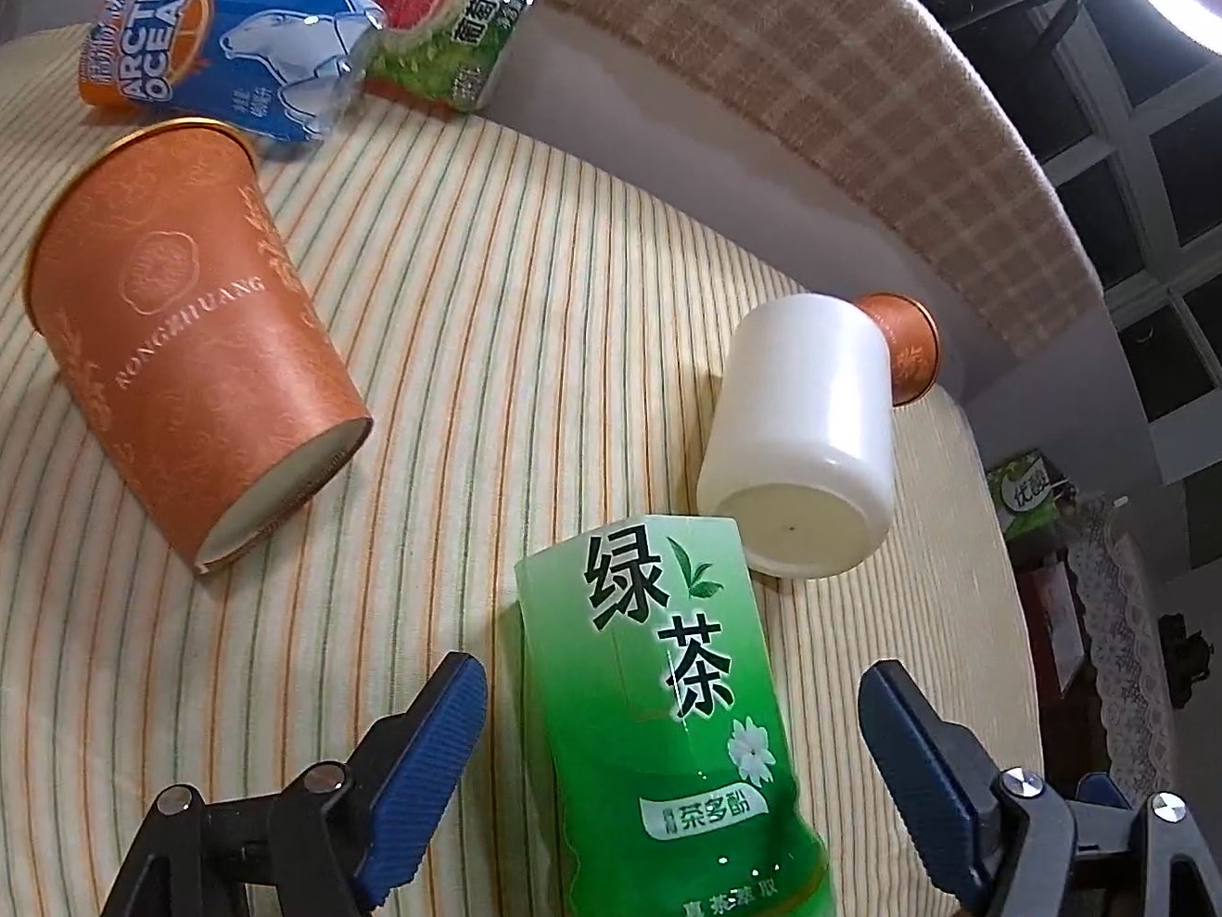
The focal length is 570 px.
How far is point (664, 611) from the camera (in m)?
0.12
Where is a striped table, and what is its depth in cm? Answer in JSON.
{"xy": [499, 298], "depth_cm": 19.2}
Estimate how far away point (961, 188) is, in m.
0.32
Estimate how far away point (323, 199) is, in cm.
15.5
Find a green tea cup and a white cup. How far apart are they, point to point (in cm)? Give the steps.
Green tea cup: at (674, 762), depth ≈ 10.8 cm
White cup: at (800, 433), depth ≈ 17.3 cm
Difference across the image ≈ 8.5 cm
Depth difference = 17.3 − 10.8 = 6.5 cm
Distance = √(difference across the image² + depth difference²) = √(8.5² + 6.5²) = 10.7 cm
